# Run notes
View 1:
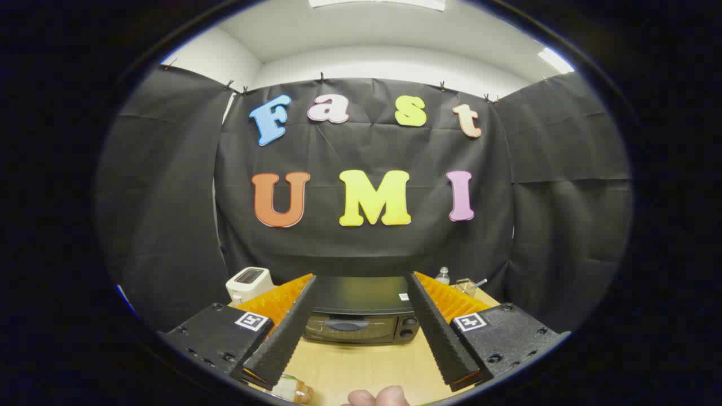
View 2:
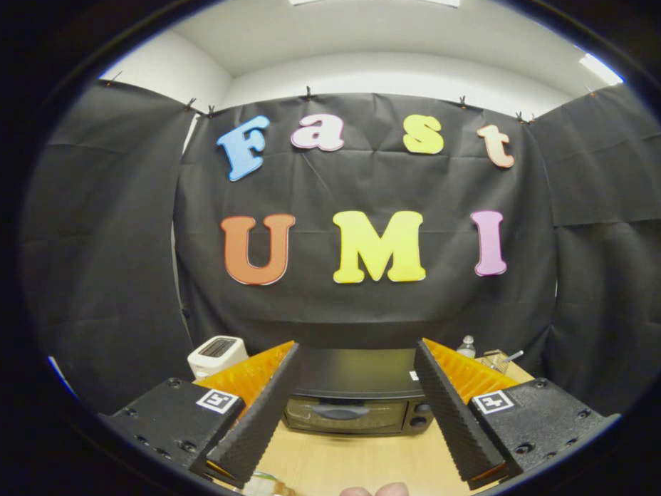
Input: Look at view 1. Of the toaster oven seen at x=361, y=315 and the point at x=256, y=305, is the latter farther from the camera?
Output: No.
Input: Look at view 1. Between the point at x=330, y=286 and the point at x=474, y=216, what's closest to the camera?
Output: point at x=330, y=286
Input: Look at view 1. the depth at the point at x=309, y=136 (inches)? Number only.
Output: 35.5
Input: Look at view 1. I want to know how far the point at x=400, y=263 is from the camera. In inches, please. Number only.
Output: 33.8
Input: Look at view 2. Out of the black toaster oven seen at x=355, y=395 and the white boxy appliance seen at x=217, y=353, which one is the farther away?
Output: white boxy appliance
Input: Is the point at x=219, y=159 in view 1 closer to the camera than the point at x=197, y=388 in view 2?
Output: No.
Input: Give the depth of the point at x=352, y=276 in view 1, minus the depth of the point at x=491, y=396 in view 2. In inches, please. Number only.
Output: 31.0
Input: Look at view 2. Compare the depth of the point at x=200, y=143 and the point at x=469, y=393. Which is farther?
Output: point at x=200, y=143
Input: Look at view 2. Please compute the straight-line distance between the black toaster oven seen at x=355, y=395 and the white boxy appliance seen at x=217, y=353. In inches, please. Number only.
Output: 17.1
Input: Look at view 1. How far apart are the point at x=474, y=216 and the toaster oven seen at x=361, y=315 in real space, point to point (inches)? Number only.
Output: 34.4
